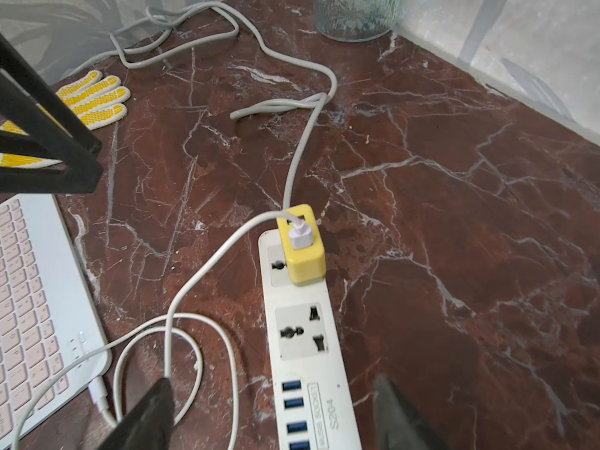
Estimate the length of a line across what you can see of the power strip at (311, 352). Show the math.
Real size ≈ 4.7 cm
Opposite edges: (270, 358), (339, 348)
Apparent size = √((339 − 270)² + (358 − 348)²) = 70 px
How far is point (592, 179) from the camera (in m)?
0.268
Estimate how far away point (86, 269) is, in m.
0.294
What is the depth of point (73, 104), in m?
0.421
